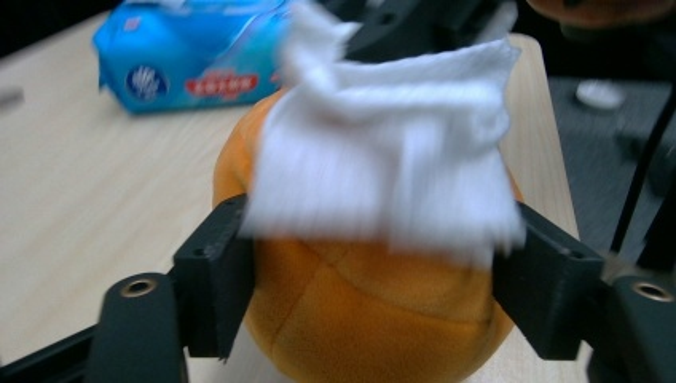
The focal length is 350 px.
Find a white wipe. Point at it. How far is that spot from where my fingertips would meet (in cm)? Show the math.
Where the fingertips would meet: pixel (367, 214), depth ≈ 11.4 cm
White wipe: pixel (381, 166), depth ≈ 6.6 cm
Ahead = object depth − fingertip depth = 6.6 − 11.4 = -4.8 cm
Right of the fingertips ≈ -0.1 cm
Down from the fingertips ≈ -1.2 cm
Straight-line distance = √(ahead² + right² + down²) = √((-4.8)² + (-0.1)² + (-1.2)²) = 4.9 cm
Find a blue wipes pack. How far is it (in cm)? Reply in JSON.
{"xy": [187, 51], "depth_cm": 27.5}
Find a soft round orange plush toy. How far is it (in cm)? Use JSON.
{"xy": [364, 315], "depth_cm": 7.6}
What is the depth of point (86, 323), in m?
0.178
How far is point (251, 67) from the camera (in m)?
0.284
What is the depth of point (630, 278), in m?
0.062
